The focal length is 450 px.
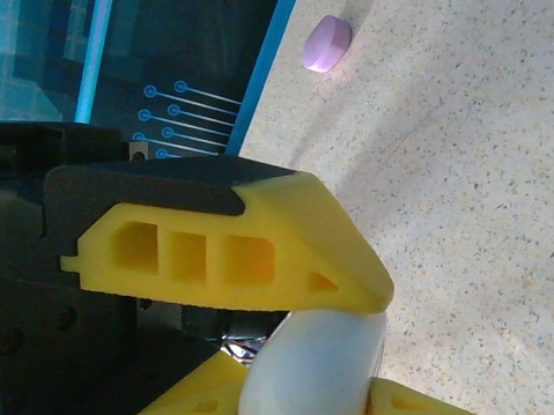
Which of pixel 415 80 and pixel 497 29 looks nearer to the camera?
pixel 497 29

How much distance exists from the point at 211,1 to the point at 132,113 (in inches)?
7.49

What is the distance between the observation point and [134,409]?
117 millimetres

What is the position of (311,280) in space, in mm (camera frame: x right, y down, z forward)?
(7, 14, 88)

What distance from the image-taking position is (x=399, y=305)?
1.171ft

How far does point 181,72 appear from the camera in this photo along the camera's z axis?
2.177ft

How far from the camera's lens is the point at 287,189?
9.4cm

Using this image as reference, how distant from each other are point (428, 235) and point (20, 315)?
0.967 feet

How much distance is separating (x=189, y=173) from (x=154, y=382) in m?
0.069

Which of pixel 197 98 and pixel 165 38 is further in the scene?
pixel 197 98

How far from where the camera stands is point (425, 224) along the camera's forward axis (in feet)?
1.140

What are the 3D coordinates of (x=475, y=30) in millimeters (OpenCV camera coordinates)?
(146, -130, 333)

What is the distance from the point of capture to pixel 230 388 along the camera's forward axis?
3.28 inches

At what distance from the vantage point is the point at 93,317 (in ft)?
0.409

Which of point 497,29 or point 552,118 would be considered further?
point 497,29

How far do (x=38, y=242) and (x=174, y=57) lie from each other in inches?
23.82

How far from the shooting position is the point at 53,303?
0.113m

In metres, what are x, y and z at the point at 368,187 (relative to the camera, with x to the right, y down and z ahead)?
(0.083, -0.018, 0.412)

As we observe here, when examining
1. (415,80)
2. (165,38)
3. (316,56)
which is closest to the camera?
(415,80)

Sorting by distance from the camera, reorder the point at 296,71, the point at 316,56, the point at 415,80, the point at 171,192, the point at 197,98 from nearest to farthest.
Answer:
the point at 171,192 < the point at 415,80 < the point at 316,56 < the point at 296,71 < the point at 197,98

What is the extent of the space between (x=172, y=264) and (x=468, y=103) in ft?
0.982

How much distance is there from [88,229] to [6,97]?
2.029ft

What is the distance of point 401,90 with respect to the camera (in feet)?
1.288
